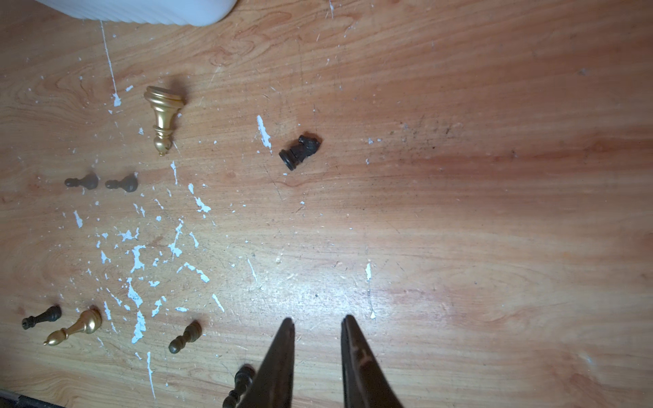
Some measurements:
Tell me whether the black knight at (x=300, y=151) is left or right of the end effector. Left.
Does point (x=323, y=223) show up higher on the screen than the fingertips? Yes.
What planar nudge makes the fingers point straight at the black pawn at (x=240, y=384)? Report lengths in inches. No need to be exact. Left: 3 inches, down: 6 inches.
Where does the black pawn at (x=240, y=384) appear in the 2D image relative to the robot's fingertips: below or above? Below.
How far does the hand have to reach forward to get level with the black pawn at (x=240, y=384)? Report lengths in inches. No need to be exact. 2 inches.
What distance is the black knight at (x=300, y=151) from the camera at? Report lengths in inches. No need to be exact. 7 inches.
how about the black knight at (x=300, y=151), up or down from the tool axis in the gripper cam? Up.
